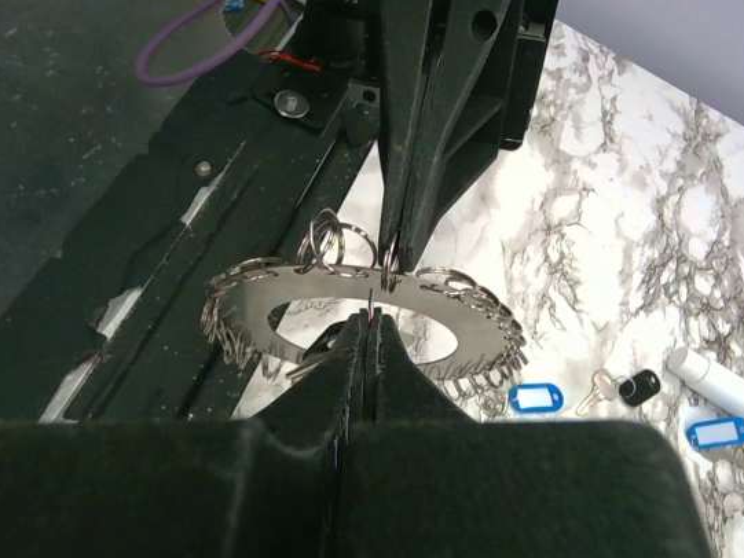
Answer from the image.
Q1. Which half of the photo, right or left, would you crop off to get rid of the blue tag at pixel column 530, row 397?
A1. Right.

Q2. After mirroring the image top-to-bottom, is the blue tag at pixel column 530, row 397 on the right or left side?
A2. Right.

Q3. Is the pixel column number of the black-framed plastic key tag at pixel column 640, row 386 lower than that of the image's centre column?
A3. No.

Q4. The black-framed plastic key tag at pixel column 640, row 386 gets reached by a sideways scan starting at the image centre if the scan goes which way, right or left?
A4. Right.

